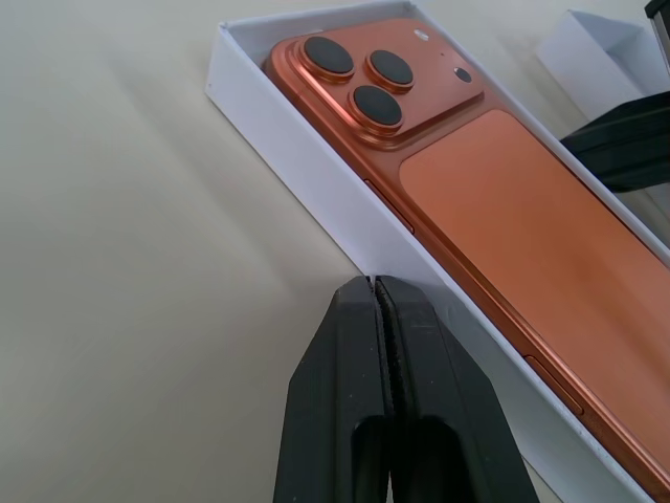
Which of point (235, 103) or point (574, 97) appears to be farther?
point (574, 97)

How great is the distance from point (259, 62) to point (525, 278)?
8.9 centimetres

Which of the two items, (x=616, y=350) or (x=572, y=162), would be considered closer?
(x=616, y=350)

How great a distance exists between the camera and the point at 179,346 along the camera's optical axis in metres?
0.08

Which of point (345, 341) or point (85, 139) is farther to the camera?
point (85, 139)

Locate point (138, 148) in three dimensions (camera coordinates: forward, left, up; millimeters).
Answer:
(100, 48, 26)

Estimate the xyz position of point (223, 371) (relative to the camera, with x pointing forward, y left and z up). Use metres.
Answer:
(0.083, 0.023, -0.024)

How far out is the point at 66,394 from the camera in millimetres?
71

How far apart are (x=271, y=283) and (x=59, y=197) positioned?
0.161ft

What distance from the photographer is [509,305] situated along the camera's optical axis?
0.299 ft

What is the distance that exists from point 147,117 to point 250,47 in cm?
3.3

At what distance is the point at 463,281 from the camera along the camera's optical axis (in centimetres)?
9.4

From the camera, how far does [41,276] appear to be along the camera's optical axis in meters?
0.08

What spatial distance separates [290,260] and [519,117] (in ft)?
0.31

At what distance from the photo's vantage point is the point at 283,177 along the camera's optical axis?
0.353 feet

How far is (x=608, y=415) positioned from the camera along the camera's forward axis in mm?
87

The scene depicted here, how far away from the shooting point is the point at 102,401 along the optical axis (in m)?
0.07

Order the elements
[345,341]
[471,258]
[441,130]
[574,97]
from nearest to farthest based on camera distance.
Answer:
1. [345,341]
2. [471,258]
3. [441,130]
4. [574,97]

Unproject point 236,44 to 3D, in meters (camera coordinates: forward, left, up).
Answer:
(0.101, 0.024, 0.052)

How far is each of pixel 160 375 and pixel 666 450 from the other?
0.351 ft

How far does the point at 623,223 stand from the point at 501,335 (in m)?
0.07

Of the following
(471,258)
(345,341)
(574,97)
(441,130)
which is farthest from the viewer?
(574,97)

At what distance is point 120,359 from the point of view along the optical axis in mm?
77
